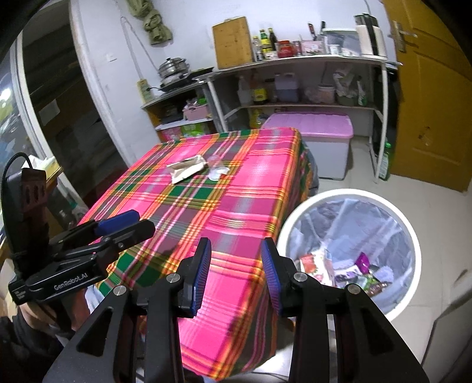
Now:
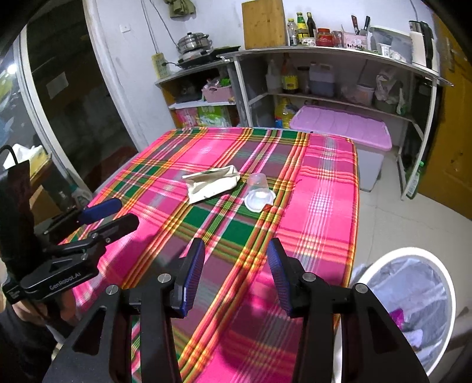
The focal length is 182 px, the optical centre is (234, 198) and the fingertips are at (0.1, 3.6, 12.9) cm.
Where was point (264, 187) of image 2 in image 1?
[222, 167]
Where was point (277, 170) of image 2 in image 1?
[233, 156]
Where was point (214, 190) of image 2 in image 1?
[189, 173]
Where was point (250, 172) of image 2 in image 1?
[214, 160]
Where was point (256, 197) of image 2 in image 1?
[216, 173]
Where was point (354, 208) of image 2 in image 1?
[286, 168]
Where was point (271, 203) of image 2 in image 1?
[226, 173]
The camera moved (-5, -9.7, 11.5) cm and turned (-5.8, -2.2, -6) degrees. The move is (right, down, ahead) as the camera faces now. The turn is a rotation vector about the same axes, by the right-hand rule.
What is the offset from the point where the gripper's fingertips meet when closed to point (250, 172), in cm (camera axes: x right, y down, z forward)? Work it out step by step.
Same point in image 1: (214, 160)
Lens distortion: small
With the camera's turn undone = (214, 160) rotated by (5.8, 2.2, 6) degrees = (226, 139)
Shift in y = 139 - 172 = -33 px
Pixels from centre = 139 - 198 = -59 px
Depth = (focal length * move down - pixels from centre * move ahead) / shift = (182 * (-9.7) - (-59) * 11.5) / (-33) = (-1765.4 - (-678.5)) / (-33) = -1086.9 / (-33) = 32.9 cm
Right of the camera: about 2.7 cm
Down from the camera: about -4.7 cm
From the fingertips = (right, down, depth) - fingertips = (2.7, -4.7, 32.9) - (0.1, 3.6, 12.9) = (2.6, -8.3, 20.0) cm
Is that point where the fingertips would close? no
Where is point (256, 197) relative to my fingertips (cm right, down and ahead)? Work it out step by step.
Same point in image 1: (216, 173)
Lens distortion: small
With the camera's turn undone = (216, 173) rotated by (5.8, 2.2, 6) degrees = (226, 153)
Shift in y = 153 - 197 = -44 px
Pixels from centre = 153 - 198 = -45 px
Depth = (focal length * move down - pixels from centre * move ahead) / shift = (182 * (-9.7) - (-45) * 11.5) / (-44) = (-1765.4 - (-517.5)) / (-44) = -1247.9 / (-44) = 28.4 cm
Right of the camera: about 3.4 cm
Down from the camera: about 0.0 cm
From the fingertips = (right, down, depth) - fingertips = (3.4, 0.0, 28.4) - (0.1, 3.6, 12.9) = (3.3, -3.6, 15.5) cm
Is that point where the fingertips would close? no
